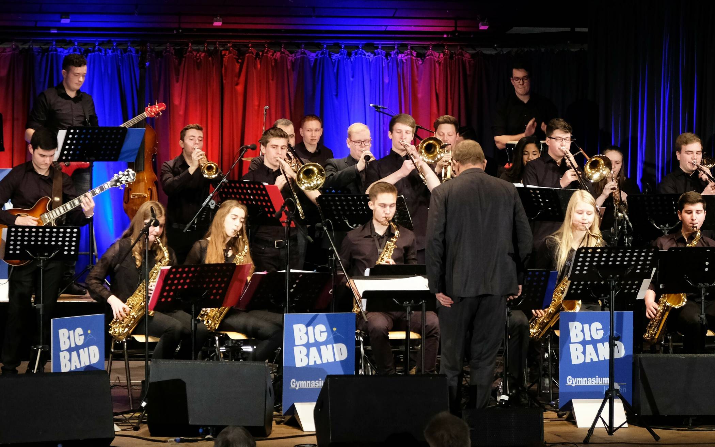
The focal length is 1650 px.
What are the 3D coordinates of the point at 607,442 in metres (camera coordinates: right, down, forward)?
(1.51, 1.32, 9.95)

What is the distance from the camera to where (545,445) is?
7.61 meters

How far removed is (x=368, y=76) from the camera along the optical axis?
18.7 meters

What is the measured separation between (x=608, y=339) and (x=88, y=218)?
17.7 feet

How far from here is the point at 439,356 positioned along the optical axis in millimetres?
15234

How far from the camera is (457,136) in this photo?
15.7 metres

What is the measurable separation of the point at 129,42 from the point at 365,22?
261 centimetres

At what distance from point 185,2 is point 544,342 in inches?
232

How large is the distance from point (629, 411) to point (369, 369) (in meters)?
3.51

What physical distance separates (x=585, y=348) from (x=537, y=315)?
1339mm

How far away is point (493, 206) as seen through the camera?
9703mm

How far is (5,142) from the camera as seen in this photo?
57.8ft

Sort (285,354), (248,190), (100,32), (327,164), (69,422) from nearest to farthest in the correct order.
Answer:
(69,422)
(285,354)
(248,190)
(327,164)
(100,32)

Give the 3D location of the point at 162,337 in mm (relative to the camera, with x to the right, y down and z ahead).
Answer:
(-1403, 820, 11891)

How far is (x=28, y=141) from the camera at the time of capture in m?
16.5

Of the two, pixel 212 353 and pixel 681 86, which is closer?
pixel 212 353

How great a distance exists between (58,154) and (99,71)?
416 cm

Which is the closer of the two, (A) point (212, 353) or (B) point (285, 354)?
(B) point (285, 354)

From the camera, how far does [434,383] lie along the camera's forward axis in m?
8.55

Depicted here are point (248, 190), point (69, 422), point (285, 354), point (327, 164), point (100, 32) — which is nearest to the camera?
point (69, 422)

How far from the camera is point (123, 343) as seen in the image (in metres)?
12.3

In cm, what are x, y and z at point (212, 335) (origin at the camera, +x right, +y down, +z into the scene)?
(-108, 83, 1223)

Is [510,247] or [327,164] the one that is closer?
[510,247]
